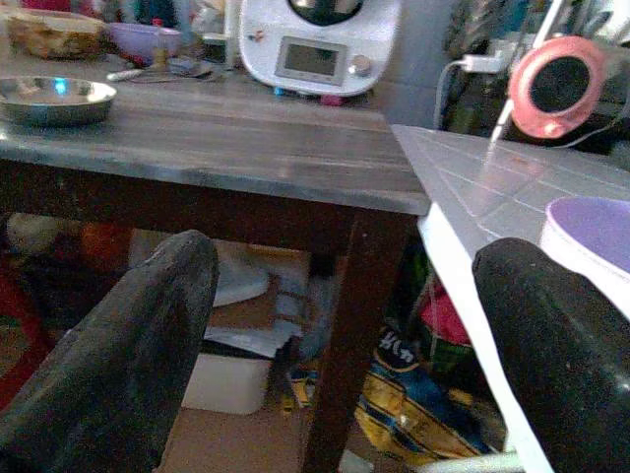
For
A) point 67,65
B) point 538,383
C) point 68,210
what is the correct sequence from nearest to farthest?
point 538,383 → point 68,210 → point 67,65

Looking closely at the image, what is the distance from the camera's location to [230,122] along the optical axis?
0.510 metres

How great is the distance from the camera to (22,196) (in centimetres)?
40.7

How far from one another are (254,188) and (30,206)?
0.246 m

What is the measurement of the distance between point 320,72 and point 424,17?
29.7 cm

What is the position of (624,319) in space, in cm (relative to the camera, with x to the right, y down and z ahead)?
(5.1, 1.5, 6.5)

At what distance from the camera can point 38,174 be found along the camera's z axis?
0.388 meters

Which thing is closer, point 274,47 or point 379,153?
point 379,153

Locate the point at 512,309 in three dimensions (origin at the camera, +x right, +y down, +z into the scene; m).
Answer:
(0.041, 0.016, 0.082)

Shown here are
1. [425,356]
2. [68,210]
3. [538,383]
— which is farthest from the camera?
[425,356]

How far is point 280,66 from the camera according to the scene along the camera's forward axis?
712 mm

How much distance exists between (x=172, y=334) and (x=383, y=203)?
336mm

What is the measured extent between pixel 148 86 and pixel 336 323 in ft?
1.545

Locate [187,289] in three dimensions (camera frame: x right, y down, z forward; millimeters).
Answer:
(-26, 12, 80)

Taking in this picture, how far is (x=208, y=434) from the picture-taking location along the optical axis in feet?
2.790

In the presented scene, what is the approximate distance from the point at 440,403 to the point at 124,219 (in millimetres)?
651

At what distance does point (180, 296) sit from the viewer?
7.6 centimetres

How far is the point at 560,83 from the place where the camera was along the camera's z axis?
60.5 cm

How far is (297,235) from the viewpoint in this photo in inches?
16.43

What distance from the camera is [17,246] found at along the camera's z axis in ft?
2.861

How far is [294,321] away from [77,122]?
56.6 cm

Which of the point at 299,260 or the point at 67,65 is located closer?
the point at 67,65

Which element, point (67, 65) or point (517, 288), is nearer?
point (517, 288)
